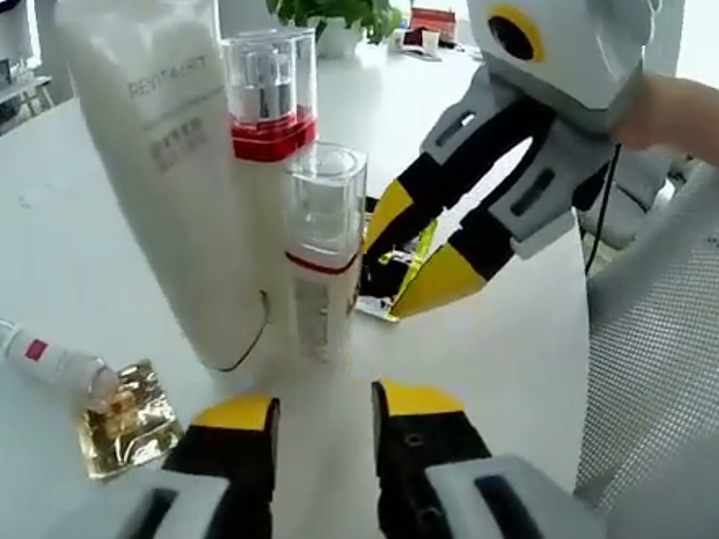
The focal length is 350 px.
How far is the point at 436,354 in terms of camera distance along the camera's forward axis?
0.670 feet

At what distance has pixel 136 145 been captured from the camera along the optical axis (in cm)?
6.8

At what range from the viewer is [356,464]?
153 millimetres

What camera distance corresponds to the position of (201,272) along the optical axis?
10.8 cm

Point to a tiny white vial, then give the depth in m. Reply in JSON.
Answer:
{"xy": [54, 362], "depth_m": 0.132}

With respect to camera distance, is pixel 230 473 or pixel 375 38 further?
pixel 375 38

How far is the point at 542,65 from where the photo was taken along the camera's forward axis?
101 mm

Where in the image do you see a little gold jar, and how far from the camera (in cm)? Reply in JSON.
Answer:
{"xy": [127, 420], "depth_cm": 14.7}

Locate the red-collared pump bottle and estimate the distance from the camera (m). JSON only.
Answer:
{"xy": [269, 106], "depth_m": 0.116}

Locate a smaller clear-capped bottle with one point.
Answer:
(323,253)

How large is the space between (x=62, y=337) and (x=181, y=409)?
11.5 cm

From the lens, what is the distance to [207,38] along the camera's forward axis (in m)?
0.08

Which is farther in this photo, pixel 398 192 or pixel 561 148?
pixel 398 192

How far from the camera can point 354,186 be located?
122 mm

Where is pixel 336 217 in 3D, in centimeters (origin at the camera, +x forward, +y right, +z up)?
(12.3, -0.8, 1.9)

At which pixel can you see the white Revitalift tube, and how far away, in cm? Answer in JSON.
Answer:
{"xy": [160, 147], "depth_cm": 7.6}

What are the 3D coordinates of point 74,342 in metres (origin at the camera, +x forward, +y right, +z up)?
(0.173, -0.193, -0.059)

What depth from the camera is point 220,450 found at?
0.07m

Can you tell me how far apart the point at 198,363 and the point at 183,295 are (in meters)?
0.09

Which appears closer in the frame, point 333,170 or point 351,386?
point 333,170

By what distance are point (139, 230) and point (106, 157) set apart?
0.03 metres

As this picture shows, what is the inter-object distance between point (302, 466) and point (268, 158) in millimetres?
144
